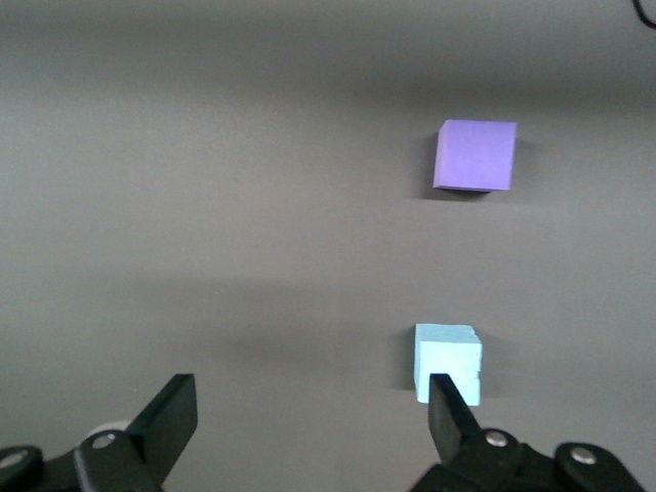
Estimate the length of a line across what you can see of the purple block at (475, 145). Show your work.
True size ≈ 6.2 cm
Edges: (472, 190), (477, 121)
Size in the image = √((477 − 472)² + (190 − 121)²) = 69 px
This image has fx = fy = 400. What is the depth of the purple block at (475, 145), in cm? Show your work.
Depth = focal length × true size / size in the image = 400 × 6.2 / 69 = 35.9 cm
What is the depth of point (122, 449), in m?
0.106
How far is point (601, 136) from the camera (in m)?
0.393
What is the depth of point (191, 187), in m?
0.463
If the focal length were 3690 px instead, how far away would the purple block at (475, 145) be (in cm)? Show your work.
Depth = focal length × true size / size in the image = 3690 × 6.2 / 69 = 331.6 cm
